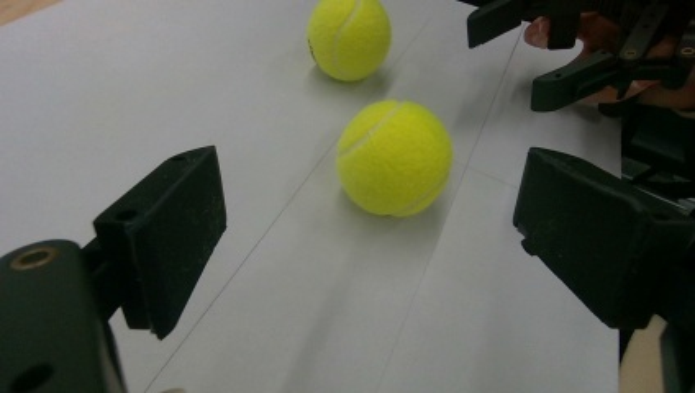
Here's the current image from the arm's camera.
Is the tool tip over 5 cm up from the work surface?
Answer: Yes.
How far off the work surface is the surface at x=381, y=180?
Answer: 4.5 cm.
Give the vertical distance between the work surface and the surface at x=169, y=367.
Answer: 0.0 cm.
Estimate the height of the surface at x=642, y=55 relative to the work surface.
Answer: 9.5 cm.
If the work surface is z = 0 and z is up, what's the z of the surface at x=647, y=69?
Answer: 9.1 cm.
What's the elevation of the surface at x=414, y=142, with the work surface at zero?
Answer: 6.0 cm.
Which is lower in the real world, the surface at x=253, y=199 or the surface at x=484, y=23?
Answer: The surface at x=253, y=199.
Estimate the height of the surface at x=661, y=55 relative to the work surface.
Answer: 9.5 cm.
